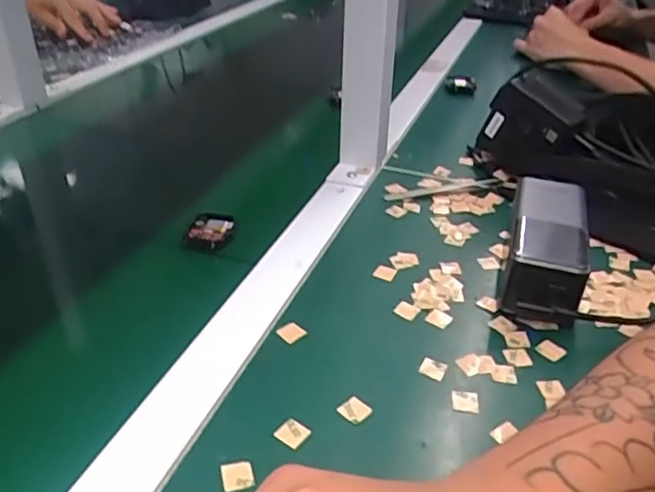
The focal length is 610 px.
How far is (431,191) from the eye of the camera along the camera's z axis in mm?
588

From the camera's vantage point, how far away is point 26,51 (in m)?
0.735

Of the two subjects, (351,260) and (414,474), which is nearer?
(414,474)

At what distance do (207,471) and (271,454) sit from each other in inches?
1.35

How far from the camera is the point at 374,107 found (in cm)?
61.7

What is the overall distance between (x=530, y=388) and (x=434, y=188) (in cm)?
26.3

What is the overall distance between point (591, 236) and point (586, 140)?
4.60 inches

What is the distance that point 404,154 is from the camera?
0.669 metres

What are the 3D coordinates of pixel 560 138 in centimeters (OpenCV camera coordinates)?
(22.0, -10.1, 57.1)

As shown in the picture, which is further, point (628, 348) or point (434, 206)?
point (434, 206)

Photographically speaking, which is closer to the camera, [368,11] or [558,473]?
[558,473]

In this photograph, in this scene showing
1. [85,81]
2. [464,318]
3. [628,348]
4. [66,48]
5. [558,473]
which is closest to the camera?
[558,473]

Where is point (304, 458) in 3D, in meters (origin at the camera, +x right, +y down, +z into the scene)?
(-0.012, 0.116, 0.330)

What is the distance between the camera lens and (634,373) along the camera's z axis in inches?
11.04

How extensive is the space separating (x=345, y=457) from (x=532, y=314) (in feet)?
0.567

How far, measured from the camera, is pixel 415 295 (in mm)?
449

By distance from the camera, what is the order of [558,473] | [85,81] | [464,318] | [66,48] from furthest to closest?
[66,48], [85,81], [464,318], [558,473]

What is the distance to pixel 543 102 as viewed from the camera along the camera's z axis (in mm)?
585

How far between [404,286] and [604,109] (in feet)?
0.997

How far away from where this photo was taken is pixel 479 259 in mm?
491

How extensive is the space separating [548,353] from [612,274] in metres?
0.119

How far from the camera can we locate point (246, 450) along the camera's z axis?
0.326m

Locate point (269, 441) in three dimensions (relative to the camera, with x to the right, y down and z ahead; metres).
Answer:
(-0.032, 0.107, 0.333)
